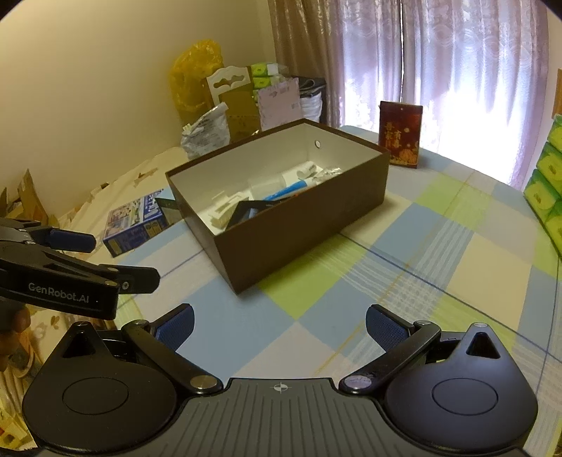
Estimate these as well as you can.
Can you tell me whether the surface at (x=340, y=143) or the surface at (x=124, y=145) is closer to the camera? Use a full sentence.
Between the surface at (x=340, y=143) and the surface at (x=124, y=145), the lens is nearest to the surface at (x=340, y=143).
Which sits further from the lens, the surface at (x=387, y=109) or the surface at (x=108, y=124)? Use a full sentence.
Of the surface at (x=108, y=124) and the surface at (x=387, y=109), the one sitting further away is the surface at (x=108, y=124).
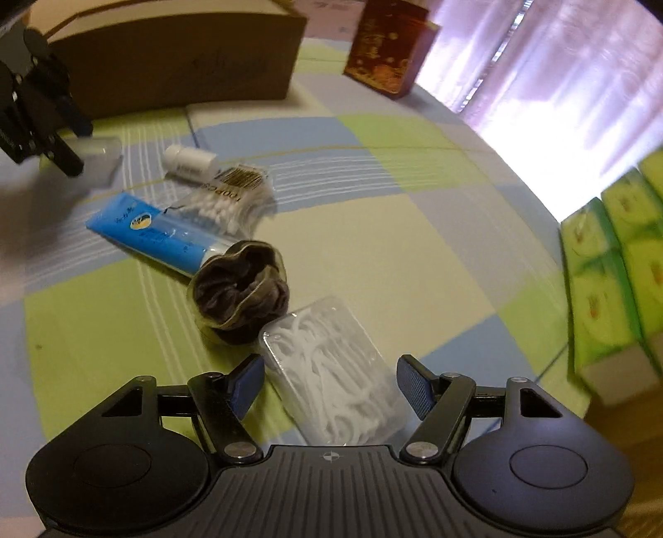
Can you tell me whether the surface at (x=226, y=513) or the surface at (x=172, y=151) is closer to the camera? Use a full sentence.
Between the surface at (x=226, y=513) and the surface at (x=172, y=151), the lens is nearest to the surface at (x=226, y=513).
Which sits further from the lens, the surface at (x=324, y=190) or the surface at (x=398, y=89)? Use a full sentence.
Of the surface at (x=398, y=89) and the surface at (x=324, y=190), the one sitting further away is the surface at (x=398, y=89).
